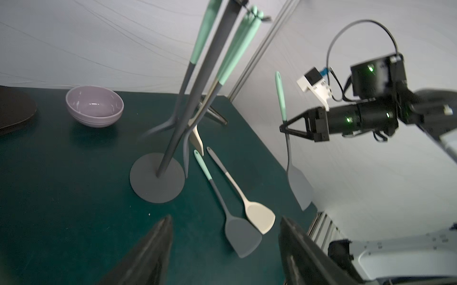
Relative to where the hand is now, is the spatula at (243,235) left or right? -> right
